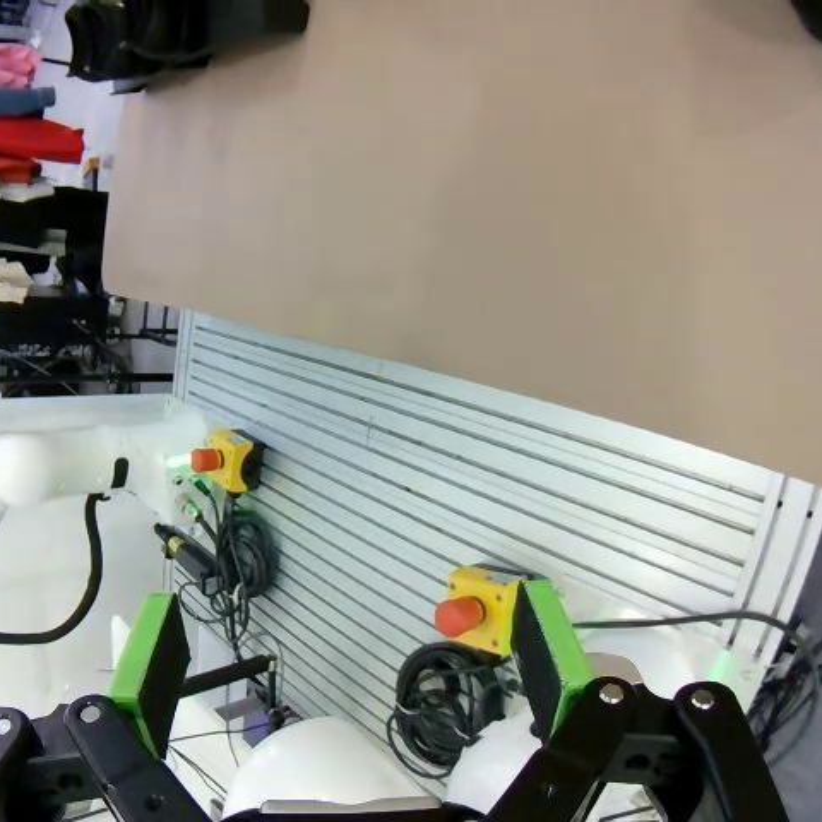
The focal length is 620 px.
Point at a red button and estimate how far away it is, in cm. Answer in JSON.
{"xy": [459, 615], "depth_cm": 58.5}
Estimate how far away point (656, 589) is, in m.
0.523
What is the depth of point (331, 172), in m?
0.619
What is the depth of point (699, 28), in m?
0.330
